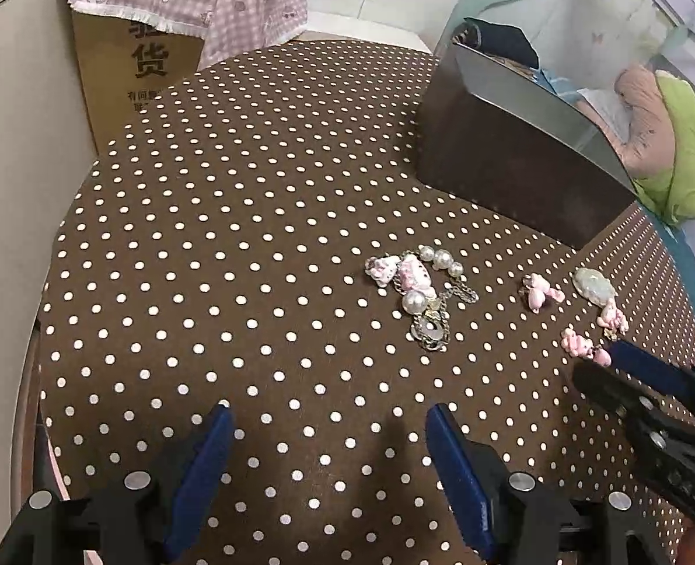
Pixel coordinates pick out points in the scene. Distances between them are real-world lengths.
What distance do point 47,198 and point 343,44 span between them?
2.888 feet

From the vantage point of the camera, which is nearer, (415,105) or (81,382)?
(81,382)

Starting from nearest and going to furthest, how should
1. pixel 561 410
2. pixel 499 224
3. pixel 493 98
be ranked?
pixel 561 410
pixel 499 224
pixel 493 98

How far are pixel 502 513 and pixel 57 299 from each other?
0.587ft

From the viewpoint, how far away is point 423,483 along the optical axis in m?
0.126

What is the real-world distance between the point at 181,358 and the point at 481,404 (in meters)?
0.131

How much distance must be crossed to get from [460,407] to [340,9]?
5.425 ft

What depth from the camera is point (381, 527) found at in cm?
11.3

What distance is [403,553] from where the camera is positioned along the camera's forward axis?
0.109 metres

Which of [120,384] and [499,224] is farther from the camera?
[499,224]

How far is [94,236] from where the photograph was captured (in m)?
0.141

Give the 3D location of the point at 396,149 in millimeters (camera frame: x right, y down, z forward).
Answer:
(33, -89, 229)

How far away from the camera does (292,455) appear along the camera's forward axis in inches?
4.71

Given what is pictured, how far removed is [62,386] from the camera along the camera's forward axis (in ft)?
0.344

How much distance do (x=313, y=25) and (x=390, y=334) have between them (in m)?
1.382

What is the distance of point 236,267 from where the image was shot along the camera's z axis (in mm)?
153

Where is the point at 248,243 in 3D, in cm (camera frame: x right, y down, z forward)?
(-4.5, -1.9, 16.1)

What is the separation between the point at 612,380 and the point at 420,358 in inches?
4.16

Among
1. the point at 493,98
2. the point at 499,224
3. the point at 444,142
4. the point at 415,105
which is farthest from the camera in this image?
the point at 415,105

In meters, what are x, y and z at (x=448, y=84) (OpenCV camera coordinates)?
(0.061, -0.121, 0.190)

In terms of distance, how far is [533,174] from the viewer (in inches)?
7.59

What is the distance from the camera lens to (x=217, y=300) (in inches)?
5.64

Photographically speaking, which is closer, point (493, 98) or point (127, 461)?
point (127, 461)
